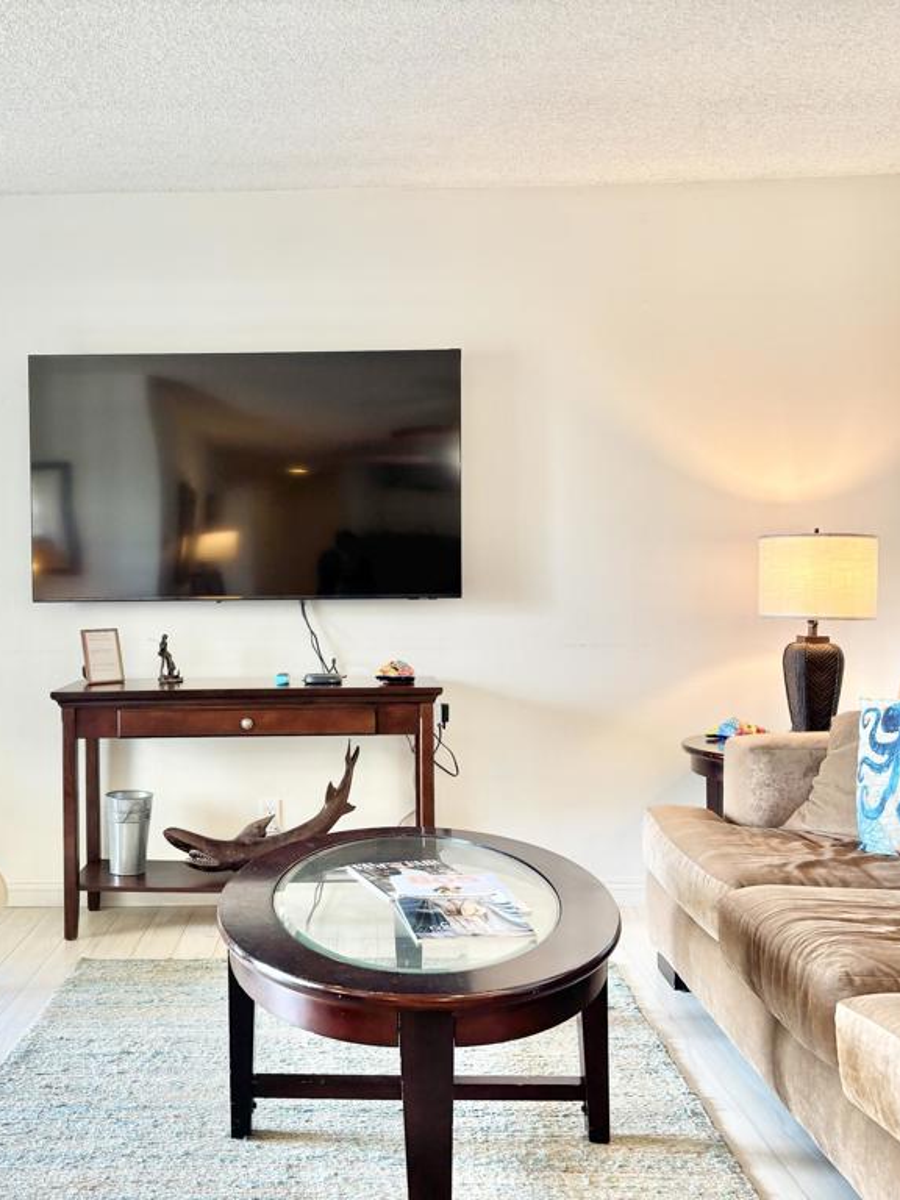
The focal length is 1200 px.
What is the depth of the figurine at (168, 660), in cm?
392.5
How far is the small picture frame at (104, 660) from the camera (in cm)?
392.9
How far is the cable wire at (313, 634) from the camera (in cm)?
396.4
